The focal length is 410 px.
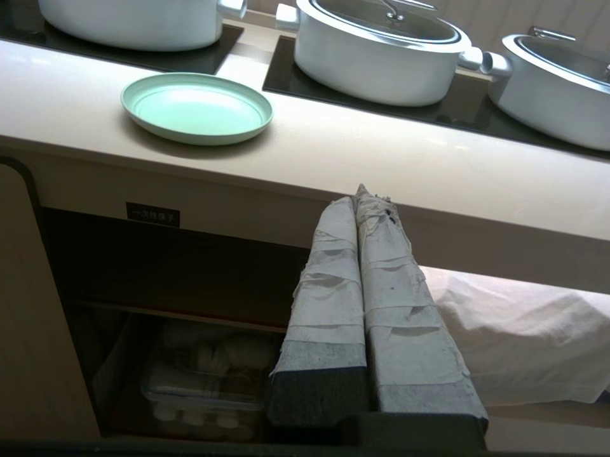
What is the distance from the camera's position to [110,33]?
2.320 feet

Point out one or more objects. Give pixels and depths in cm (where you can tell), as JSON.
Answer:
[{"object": "small black label", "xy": [153, 214], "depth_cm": 54.9}, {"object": "clear box", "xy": [203, 381]}]

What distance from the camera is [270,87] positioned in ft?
2.368

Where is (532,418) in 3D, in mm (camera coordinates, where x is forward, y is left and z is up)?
(896, -512, -428)

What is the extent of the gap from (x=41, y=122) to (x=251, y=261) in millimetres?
568

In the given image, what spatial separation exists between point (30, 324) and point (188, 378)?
0.409 metres

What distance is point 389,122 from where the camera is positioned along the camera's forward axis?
2.344 feet

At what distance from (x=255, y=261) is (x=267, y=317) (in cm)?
16.4

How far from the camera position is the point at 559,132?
2.518 feet

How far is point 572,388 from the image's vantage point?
906 millimetres

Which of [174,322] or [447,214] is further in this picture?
[174,322]

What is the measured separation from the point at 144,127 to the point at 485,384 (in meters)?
0.818

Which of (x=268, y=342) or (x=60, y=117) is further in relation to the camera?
(x=268, y=342)

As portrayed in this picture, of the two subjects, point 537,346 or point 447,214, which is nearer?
point 447,214

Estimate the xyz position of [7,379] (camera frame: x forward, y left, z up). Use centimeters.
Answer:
(80.6, 56.7, -29.0)

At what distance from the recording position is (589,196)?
62.1 centimetres

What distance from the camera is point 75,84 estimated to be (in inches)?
23.78

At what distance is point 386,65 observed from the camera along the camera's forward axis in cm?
69.0
